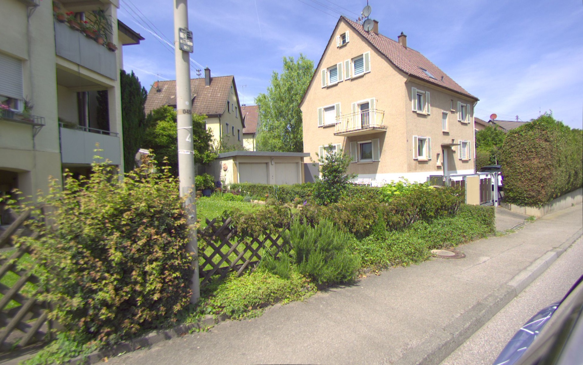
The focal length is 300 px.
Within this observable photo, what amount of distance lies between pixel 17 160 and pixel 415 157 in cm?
1757

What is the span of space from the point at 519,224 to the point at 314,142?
47.7ft

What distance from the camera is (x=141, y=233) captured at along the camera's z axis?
7.03 metres

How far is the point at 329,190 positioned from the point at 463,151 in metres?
15.9

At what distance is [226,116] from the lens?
34.7m

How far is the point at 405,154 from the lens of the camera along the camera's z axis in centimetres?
1724

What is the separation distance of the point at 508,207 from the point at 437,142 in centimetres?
754

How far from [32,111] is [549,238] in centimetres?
1399

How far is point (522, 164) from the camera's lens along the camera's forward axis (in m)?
12.0

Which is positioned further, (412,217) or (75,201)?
(412,217)

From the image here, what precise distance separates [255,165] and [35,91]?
1165 centimetres

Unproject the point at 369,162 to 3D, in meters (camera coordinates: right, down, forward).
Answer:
(5.19, -1.02, 19.12)

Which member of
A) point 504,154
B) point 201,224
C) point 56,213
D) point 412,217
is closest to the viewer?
point 56,213

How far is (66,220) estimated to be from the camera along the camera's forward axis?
2318 mm

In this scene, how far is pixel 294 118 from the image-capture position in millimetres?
29467

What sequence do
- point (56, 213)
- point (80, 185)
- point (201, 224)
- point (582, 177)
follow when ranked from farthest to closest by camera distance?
1. point (582, 177)
2. point (201, 224)
3. point (80, 185)
4. point (56, 213)

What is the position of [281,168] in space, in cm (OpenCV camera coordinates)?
(-41, -64, 2021)

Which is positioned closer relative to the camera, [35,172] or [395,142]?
[35,172]

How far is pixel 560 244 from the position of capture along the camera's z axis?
270 inches

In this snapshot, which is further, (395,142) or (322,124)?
(322,124)

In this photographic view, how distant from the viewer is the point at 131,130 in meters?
12.6

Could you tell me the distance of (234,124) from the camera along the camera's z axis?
38.1 m

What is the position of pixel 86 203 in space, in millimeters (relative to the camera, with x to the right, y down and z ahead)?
(-1452, 168, 2180)
